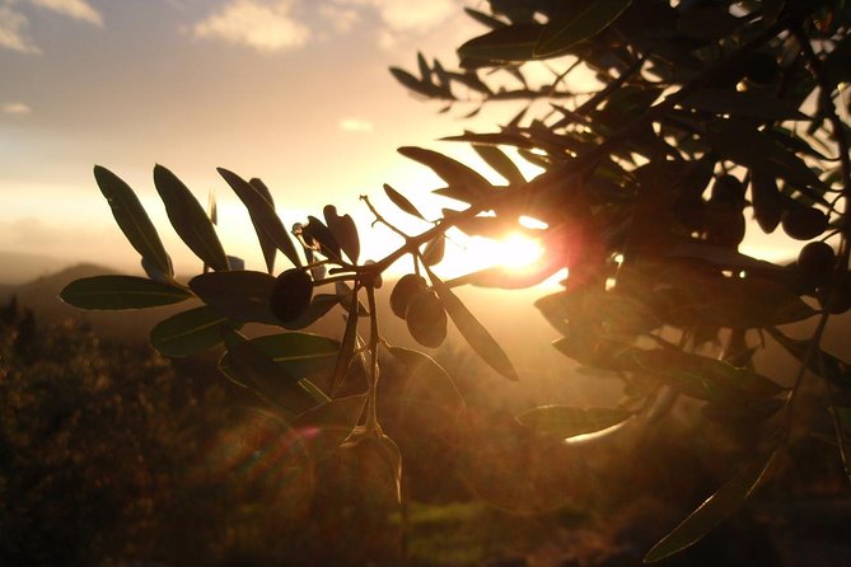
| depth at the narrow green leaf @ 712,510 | 38.7 cm |
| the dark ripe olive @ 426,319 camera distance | 36.4 cm |
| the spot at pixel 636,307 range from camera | 40.6 cm |
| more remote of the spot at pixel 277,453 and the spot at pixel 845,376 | The spot at pixel 845,376 |
